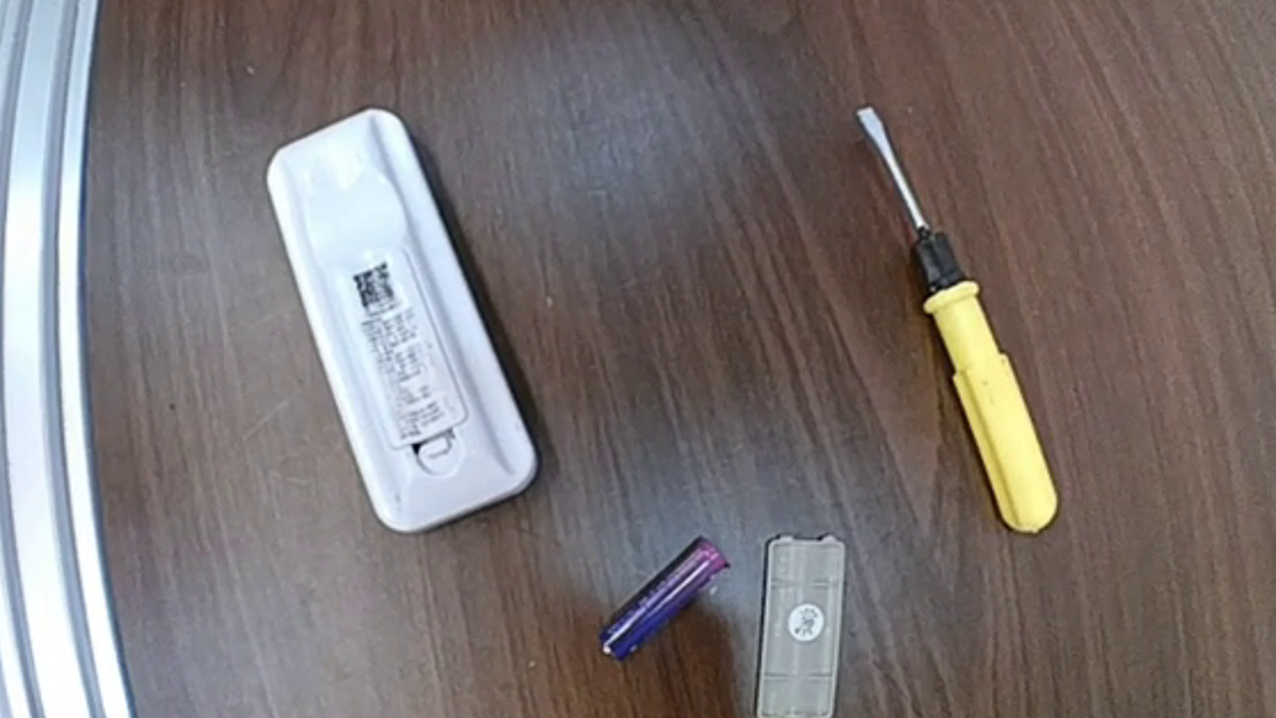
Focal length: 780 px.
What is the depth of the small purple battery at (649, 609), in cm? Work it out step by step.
True span: about 4.4 cm
Opposite edges: (603, 651), (717, 549)
Span in the image = sqrt((717 - 603)^2 + (651 - 549)^2) = 153 px
Distance from the camera = focal length * true span / span in the image = 780 * 4.4 / 153 = 22.4 cm
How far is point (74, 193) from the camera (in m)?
0.254
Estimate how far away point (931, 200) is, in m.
0.243
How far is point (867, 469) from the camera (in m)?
0.229
